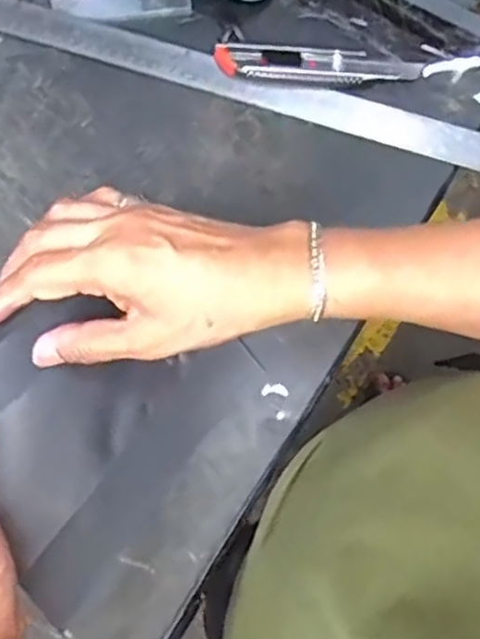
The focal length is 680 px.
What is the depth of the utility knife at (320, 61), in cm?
54.8
